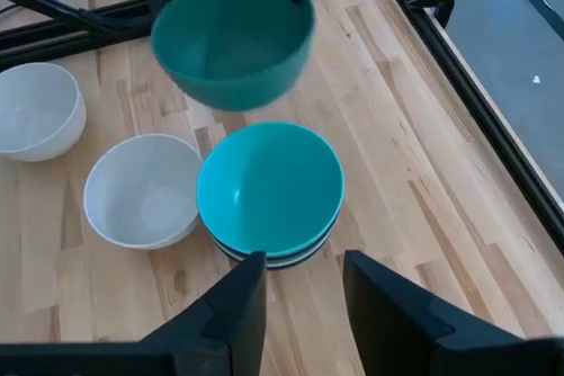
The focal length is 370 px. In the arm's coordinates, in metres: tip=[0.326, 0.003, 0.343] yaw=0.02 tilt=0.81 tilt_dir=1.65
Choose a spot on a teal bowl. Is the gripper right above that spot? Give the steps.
Teal bowl: pixel (231, 44)
Going straight down, the gripper lands at: (300, 352)
Offset right in the image ≈ -0.064 m
Offset up in the image ≈ 0.271 m
Image right, in the arm's axes = (cos(yaw), sin(yaw)) = (cos(0.02), sin(0.02)) = (1.000, 0.020)
Image up, in the arm's axes = (-sin(yaw), cos(yaw)) = (-0.020, 1.000)
Move = offset right × image right + offset up × image up = -0.064 × (1.000, 0.020) + 0.271 × (-0.020, 1.000) = (-0.069, 0.270) m
New position = tip + move = (0.326, 0.003) + (-0.069, 0.270) = (0.257, 0.273) m
Distance to move = √((-0.069)² + 0.270²) = 0.279 m
Lined up (within 0.02 m)? 0.279 ≥ 0.02, so no
